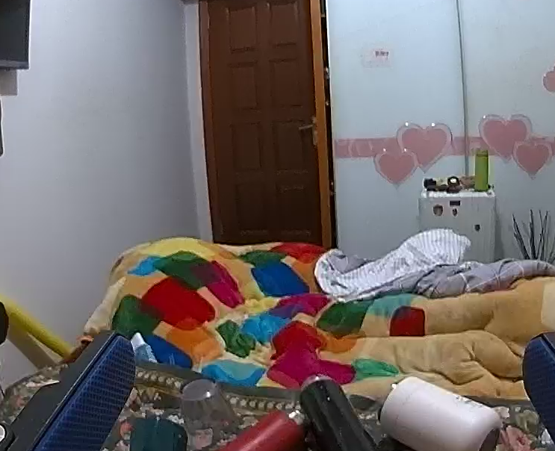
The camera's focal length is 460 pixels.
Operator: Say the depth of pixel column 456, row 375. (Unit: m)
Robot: About 0.78 m
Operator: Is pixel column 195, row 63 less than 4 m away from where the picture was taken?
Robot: Yes
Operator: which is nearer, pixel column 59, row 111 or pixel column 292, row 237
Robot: Pixel column 59, row 111
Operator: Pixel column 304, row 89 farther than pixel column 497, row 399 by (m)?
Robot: About 2.26 m
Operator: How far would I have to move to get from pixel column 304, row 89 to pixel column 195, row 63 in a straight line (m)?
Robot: About 0.79 m
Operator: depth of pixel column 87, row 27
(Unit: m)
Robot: About 1.91 m
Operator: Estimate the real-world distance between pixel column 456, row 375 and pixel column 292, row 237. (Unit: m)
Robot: About 2.36 m
